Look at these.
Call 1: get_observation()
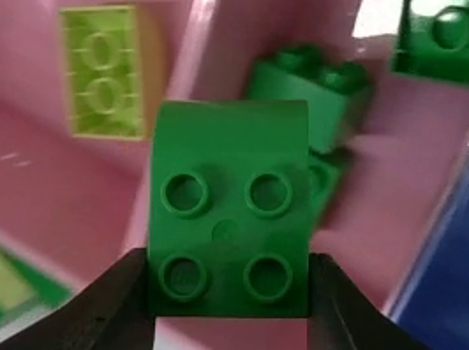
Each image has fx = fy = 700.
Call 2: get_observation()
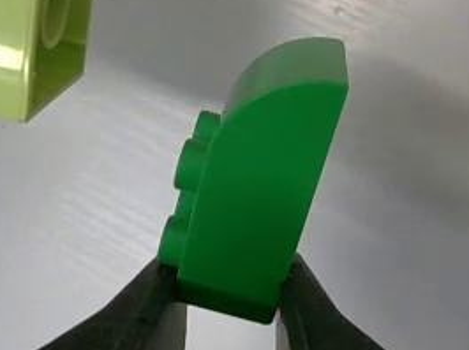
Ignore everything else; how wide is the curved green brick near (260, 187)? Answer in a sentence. The span of the curved green brick near (260, 187) from edge to edge is 2.4 centimetres.
